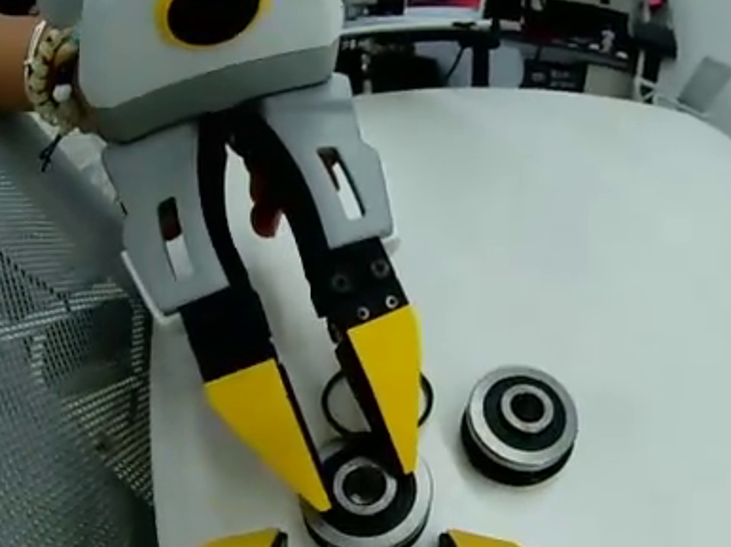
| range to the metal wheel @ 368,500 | 0.107 m |
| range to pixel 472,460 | 0.127 m |
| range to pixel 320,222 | 0.118 m |
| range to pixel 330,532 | 0.100 m |
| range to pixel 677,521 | 0.098 m |
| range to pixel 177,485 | 0.125 m |
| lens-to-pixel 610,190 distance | 0.310 m |
